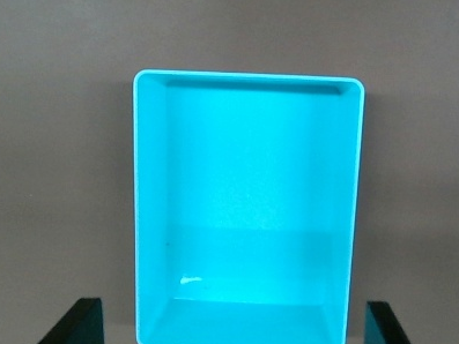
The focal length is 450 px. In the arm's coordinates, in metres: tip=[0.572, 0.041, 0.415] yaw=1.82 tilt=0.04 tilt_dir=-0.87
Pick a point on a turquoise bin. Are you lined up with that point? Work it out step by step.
Turquoise bin: pixel (247, 157)
Going straight down, the gripper lands at: (267, 154)
Offset right in the image: about -0.023 m
Offset up in the image: about -0.005 m
Image right, in the arm's axes = (cos(yaw), sin(yaw)) = (cos(1.82), sin(1.82)) = (-0.247, 0.969)
Image up, in the arm's axes = (-sin(yaw), cos(yaw)) = (-0.969, -0.247)
Move = offset right * image right + offset up * image up = -0.023 * (-0.247, 0.969) + (-0.005) * (-0.969, -0.247) = (0.011, -0.021) m
Target = tip + move = (0.572, 0.041) + (0.011, -0.021) = (0.583, 0.020) m
Length of the move = sqrt(0.011^2 + (-0.021)^2) = 0.024 m
Lined up (within 0.02 m)? 0.024 >= 0.02, so no
